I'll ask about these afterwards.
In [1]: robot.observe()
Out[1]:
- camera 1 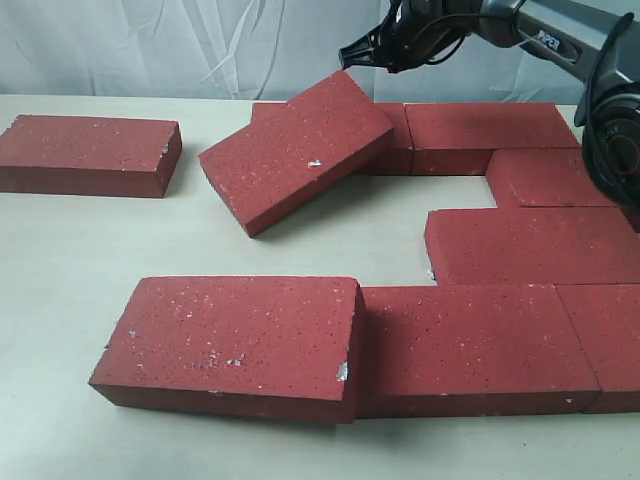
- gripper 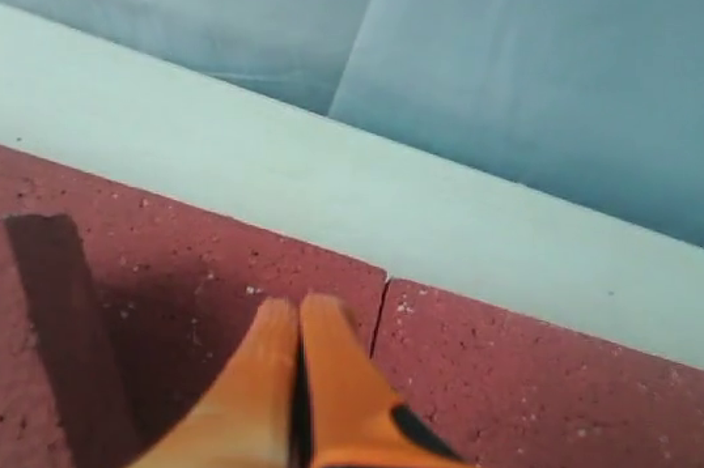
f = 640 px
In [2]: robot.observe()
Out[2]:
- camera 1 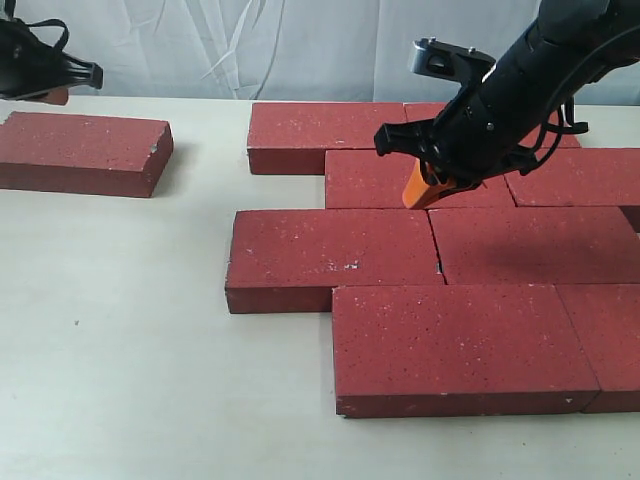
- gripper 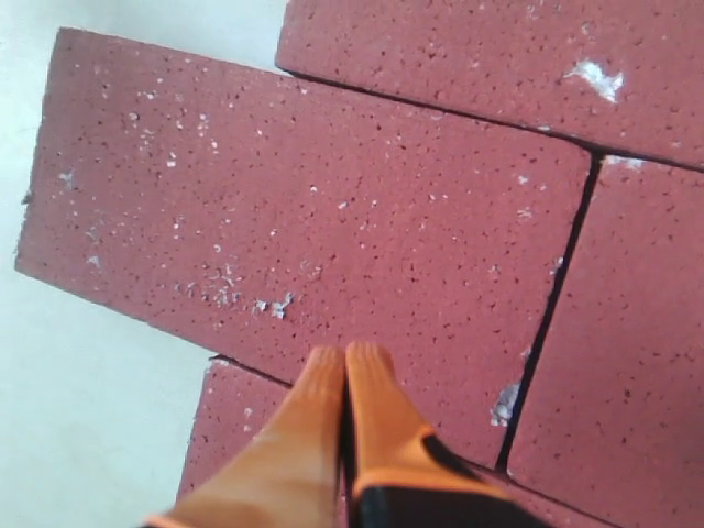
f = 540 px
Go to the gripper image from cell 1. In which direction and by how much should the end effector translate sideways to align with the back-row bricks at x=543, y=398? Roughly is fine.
Roughly 3 inches right.
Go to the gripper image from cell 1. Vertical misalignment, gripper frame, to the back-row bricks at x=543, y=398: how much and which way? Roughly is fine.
Target offset 3 inches down.
